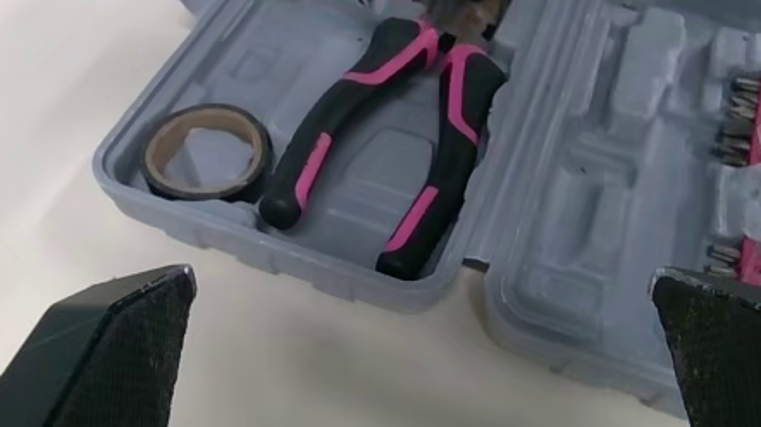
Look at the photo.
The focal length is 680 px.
Q: Which vertical line of a 3x3 composition grid lies closer to the tape roll: right or left?
A: left
Q: To keep the tape roll in the shot while discarding one half, left or right, which half goes?
A: right
